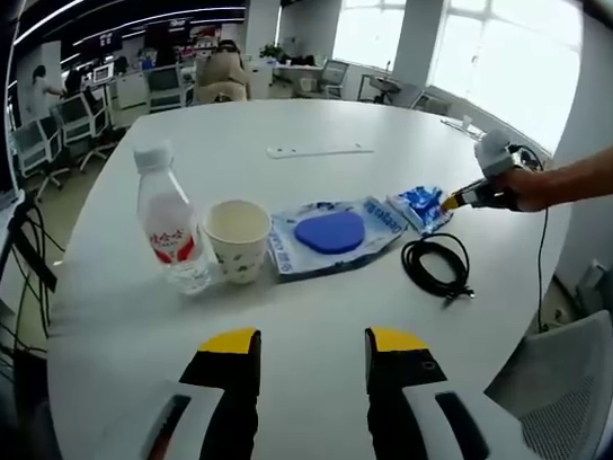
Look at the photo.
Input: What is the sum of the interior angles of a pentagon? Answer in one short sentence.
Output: The interior angles of a pentagon add up to 540 degrees.
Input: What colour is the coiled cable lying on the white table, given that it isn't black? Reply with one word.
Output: Black
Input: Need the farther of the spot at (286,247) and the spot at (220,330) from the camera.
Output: the spot at (286,247)
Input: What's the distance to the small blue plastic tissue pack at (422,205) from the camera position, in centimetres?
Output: 39.9 centimetres
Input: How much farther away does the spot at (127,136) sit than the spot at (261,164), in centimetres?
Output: 9.5 centimetres
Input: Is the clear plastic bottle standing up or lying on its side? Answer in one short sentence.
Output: The bottle is standing upright.
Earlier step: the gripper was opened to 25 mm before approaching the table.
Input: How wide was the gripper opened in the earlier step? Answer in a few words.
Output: 25 mm
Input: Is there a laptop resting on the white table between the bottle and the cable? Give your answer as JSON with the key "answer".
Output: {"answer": "no"}
